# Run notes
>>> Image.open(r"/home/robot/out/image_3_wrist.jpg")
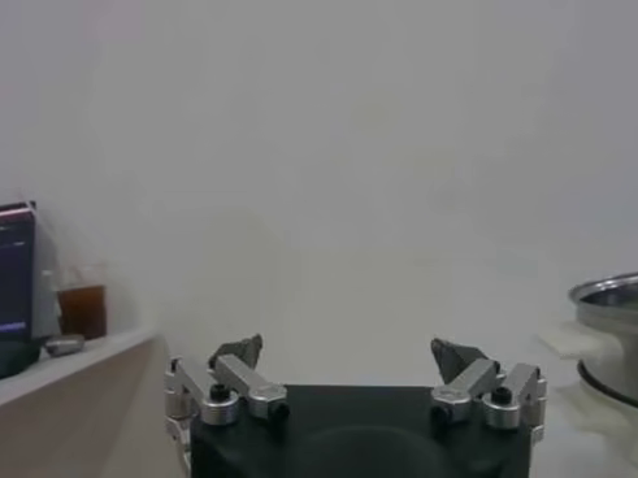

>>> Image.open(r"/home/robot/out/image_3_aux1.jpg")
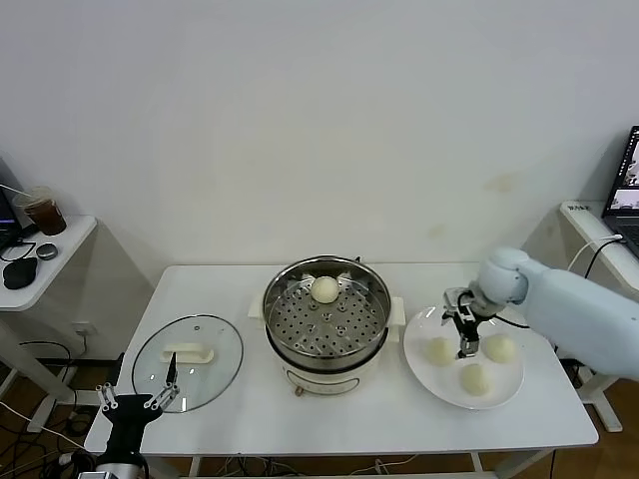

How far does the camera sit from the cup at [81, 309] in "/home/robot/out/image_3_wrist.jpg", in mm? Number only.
707
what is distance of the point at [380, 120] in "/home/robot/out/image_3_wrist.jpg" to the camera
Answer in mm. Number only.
710
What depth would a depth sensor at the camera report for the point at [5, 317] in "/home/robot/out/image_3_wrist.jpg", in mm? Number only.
749
